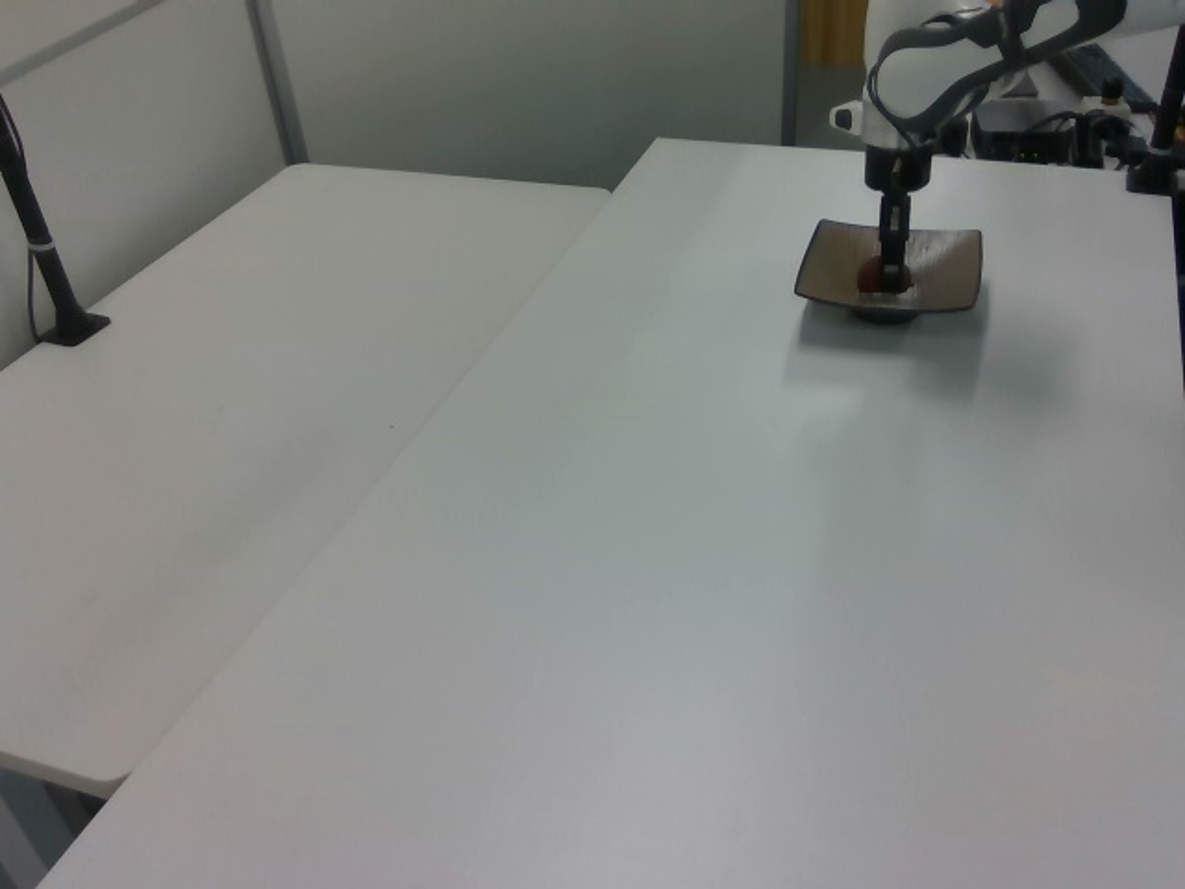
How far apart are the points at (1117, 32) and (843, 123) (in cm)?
37.1
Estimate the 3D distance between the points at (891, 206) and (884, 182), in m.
0.030
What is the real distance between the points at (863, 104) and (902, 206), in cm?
12.5
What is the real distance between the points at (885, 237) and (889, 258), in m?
0.038
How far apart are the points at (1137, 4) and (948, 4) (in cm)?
23.3
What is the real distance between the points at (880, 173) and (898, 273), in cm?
13.3
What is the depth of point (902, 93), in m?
1.121
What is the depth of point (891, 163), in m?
1.287
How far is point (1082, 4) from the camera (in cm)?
98.9
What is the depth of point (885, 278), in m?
1.380
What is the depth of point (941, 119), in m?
1.126
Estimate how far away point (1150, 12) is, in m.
0.979
